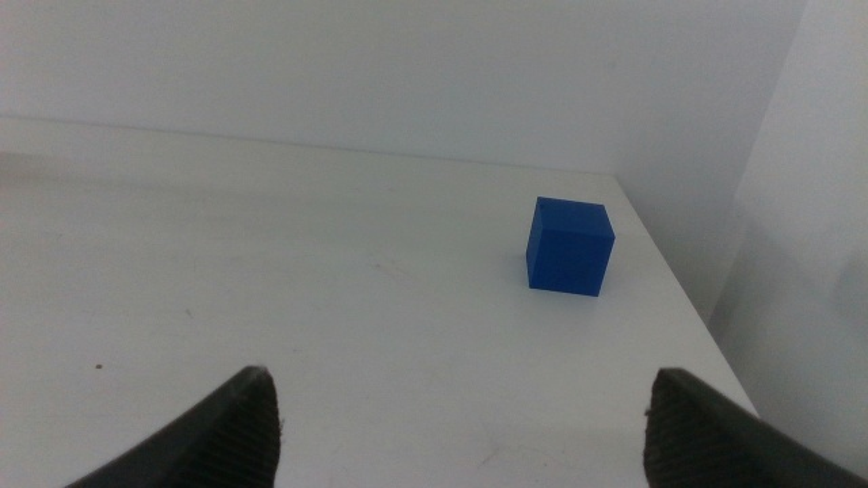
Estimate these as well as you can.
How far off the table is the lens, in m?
0.246
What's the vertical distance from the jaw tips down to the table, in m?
0.161
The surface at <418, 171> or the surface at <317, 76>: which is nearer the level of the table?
surface at <418, 171>
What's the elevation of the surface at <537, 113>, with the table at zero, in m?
0.059
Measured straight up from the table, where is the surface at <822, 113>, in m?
0.114
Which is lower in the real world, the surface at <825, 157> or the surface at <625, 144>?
surface at <625, 144>
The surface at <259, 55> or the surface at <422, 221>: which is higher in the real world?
surface at <259, 55>
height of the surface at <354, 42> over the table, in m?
0.108
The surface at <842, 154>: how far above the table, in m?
0.094
